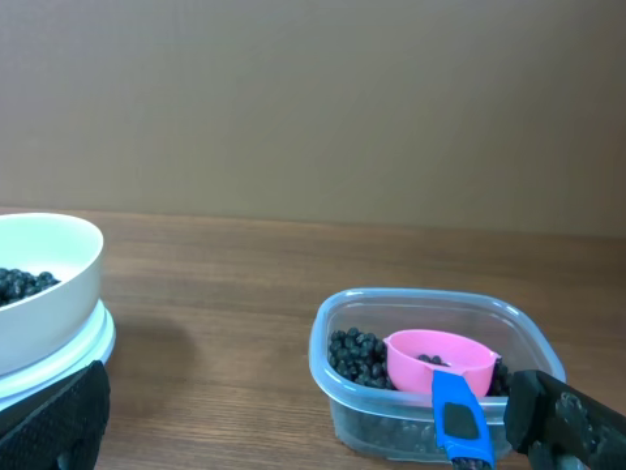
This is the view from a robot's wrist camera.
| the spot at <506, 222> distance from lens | 62.3 centimetres |
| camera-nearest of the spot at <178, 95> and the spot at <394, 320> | the spot at <394, 320> |
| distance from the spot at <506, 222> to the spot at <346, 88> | 30.7 centimetres |
